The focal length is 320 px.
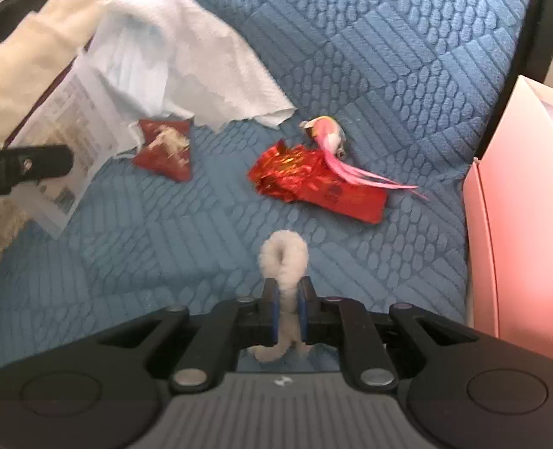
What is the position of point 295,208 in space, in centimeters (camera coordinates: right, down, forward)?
(1.4, -1.2, 24.0)

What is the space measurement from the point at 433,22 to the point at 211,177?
0.219 m

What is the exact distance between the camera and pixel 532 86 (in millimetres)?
151

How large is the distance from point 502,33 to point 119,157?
34.7 cm

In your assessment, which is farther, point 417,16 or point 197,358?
point 417,16

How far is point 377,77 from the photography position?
0.241 m

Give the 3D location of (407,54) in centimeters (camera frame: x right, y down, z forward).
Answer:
(10.3, -13.3, 21.1)

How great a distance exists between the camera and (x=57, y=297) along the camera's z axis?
0.641ft

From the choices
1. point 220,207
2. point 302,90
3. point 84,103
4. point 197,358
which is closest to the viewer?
point 197,358

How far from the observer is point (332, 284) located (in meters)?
0.205

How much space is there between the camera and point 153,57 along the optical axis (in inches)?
10.45

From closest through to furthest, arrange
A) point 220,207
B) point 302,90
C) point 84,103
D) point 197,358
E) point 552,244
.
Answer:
point 197,358 < point 552,244 < point 84,103 < point 220,207 < point 302,90

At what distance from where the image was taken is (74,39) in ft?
0.695

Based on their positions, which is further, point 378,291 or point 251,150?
point 251,150

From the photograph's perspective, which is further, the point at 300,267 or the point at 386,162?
the point at 386,162

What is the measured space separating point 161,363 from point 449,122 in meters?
0.264

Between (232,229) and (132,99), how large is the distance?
0.553 ft

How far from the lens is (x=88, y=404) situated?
4.4 cm

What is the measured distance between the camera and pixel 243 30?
254 millimetres

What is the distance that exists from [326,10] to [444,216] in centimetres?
19.4

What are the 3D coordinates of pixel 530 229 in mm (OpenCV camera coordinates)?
(143, 5, 139)

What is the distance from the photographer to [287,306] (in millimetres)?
126

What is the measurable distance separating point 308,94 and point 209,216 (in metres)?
0.143
